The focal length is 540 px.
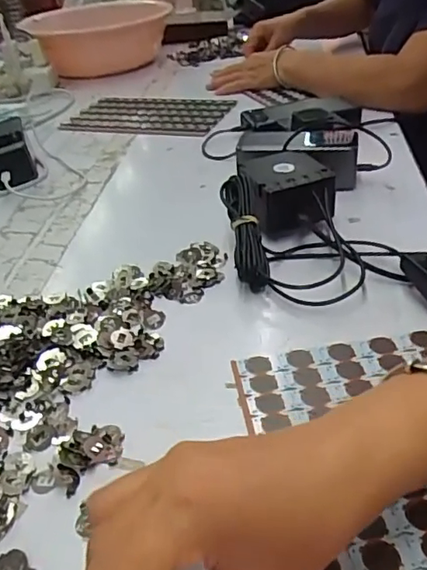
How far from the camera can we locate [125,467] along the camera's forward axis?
32.7 cm

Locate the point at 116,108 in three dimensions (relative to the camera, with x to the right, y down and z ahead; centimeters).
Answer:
(-16.8, -30.4, 92.6)

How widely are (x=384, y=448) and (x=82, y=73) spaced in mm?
1149

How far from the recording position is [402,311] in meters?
0.430

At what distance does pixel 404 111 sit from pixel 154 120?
0.368 m

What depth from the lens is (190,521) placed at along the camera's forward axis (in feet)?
0.671

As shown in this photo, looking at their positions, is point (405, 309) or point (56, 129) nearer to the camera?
point (405, 309)

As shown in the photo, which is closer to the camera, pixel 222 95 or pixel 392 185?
pixel 392 185

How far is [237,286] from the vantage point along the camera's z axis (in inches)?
18.35

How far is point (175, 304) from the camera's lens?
45.4 centimetres

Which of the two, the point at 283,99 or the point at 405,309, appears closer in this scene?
the point at 405,309

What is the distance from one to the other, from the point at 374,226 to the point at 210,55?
31.27 inches

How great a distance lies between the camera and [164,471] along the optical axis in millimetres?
220

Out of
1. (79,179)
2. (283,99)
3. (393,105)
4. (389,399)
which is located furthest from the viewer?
(283,99)

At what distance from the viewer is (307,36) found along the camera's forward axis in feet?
3.522

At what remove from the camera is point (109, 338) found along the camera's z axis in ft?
1.353

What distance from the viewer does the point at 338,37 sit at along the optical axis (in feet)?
3.656

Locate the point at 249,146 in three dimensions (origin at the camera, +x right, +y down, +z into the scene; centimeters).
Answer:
(3.9, -15.2, 59.7)

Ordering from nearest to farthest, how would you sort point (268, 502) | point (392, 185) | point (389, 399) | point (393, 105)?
point (268, 502) → point (389, 399) → point (392, 185) → point (393, 105)

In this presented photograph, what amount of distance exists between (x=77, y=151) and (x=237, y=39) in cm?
61.5

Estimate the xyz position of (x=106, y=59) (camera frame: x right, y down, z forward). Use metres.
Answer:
(-0.229, -0.484, 1.154)

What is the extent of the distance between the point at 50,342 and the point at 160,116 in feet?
1.829

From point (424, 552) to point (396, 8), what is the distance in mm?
816
